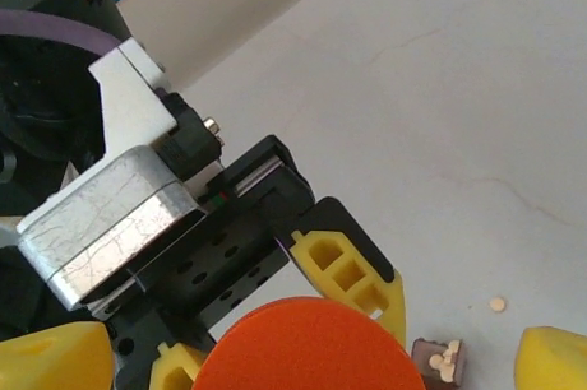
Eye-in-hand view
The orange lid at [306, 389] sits 11 mm from the gripper's fingertips.
